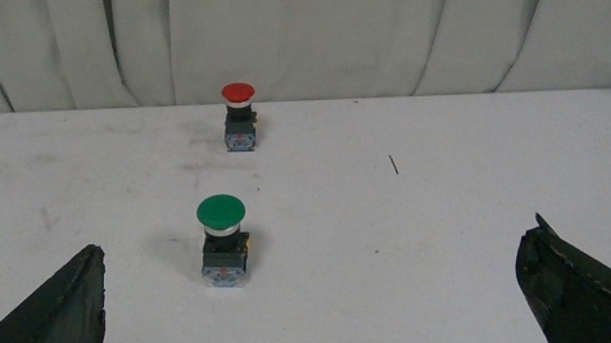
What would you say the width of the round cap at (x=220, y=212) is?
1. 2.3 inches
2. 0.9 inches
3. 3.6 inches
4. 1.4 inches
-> 4.
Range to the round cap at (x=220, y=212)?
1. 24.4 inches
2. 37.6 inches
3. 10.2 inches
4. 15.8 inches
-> 4.
